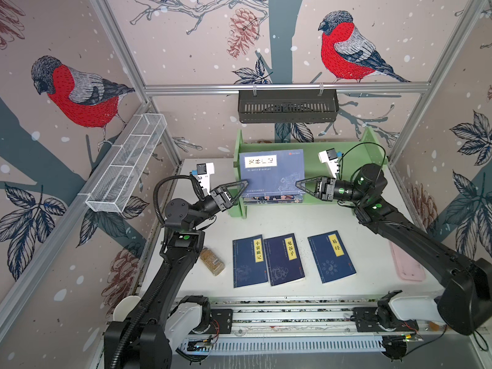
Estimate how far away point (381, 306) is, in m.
0.67
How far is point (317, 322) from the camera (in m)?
0.76
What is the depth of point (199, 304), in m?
0.64
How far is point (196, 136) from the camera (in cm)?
114.4
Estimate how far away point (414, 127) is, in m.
1.07
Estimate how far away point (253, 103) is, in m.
0.95
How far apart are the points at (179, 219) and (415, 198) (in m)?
1.05
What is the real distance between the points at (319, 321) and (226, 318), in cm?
31.2
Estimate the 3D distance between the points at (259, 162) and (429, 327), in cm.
76.5
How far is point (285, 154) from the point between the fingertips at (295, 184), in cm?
9.3
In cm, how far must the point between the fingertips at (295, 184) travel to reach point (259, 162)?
12.2
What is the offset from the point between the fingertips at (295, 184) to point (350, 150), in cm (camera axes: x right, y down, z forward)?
14.7, -9.4, -2.7
